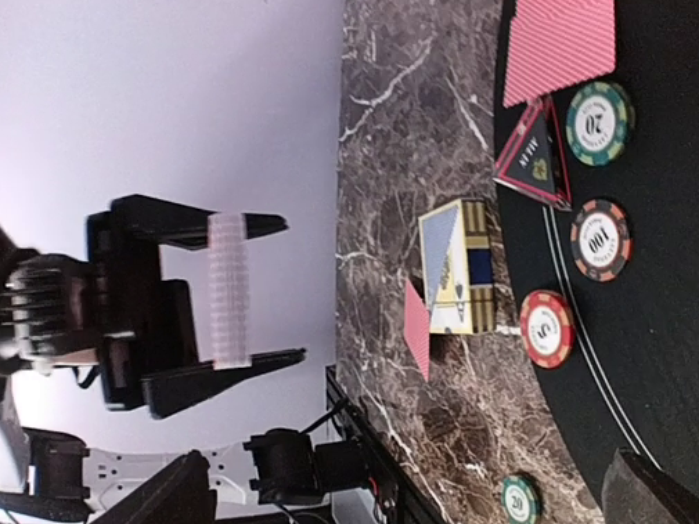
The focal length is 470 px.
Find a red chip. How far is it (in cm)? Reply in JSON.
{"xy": [546, 317], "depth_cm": 24.3}
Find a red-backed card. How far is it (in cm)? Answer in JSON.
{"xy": [554, 53], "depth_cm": 23.5}
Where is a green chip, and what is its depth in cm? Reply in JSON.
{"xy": [601, 119], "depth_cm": 20.5}
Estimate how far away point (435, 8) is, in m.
0.377
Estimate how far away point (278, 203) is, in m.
0.668
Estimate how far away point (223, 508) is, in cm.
69.2
